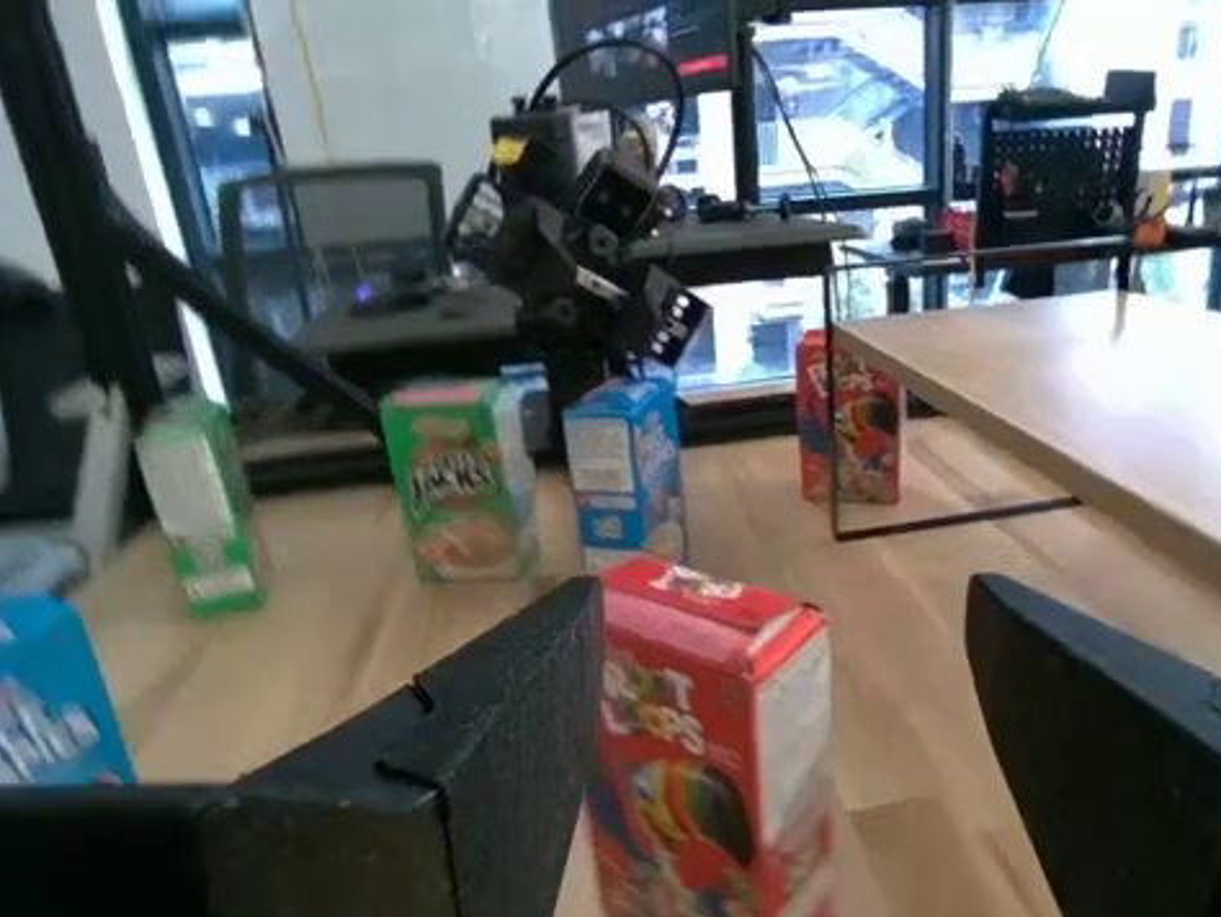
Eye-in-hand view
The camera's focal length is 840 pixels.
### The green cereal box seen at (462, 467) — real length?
0.126 metres.

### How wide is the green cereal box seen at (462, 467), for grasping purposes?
0.083 metres.

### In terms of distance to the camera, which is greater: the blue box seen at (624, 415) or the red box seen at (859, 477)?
The red box.

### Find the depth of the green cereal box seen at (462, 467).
0.518 metres.

